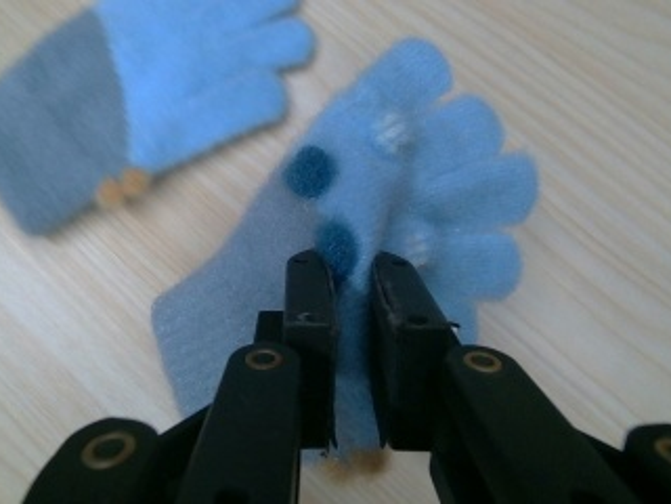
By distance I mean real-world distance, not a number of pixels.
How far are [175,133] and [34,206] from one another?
53 millimetres

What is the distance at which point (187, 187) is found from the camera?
167mm

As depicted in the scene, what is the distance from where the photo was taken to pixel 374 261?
8.7 cm

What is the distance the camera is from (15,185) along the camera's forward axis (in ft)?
0.47

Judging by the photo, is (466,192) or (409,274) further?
(466,192)

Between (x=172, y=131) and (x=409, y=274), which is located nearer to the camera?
(x=409, y=274)

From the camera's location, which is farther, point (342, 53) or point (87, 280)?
point (342, 53)

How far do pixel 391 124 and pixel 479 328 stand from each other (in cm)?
9.8

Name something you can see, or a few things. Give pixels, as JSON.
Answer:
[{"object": "blue glove", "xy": [401, 211]}]

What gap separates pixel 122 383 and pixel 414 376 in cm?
12.3

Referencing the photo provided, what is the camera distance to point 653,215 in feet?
0.59

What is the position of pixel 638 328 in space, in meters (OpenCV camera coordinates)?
(0.109, 0.028, 0.173)

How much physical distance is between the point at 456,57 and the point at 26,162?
0.543 ft

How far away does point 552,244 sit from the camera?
176 mm

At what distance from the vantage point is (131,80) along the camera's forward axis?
0.16m

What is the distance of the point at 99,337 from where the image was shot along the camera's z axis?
0.15 metres

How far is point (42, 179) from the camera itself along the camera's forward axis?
0.15 metres

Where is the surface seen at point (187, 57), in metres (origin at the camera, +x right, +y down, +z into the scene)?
(-0.055, -0.072, 0.165)
